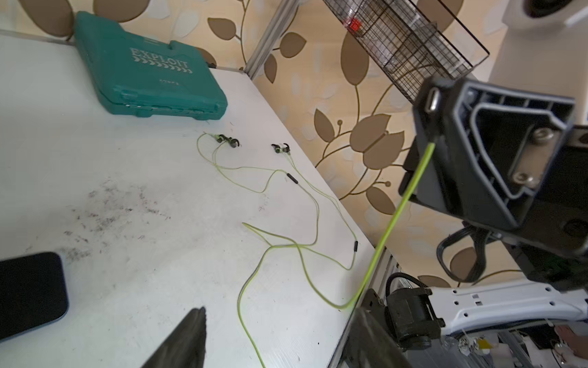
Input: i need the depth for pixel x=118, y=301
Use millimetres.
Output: 254 mm
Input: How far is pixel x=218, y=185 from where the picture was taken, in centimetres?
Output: 44.8 cm
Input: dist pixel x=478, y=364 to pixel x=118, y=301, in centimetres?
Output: 97.8 cm
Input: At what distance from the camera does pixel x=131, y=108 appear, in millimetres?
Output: 386 mm
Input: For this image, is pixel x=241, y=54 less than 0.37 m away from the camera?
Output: Nope
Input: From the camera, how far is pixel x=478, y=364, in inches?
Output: 28.6 in
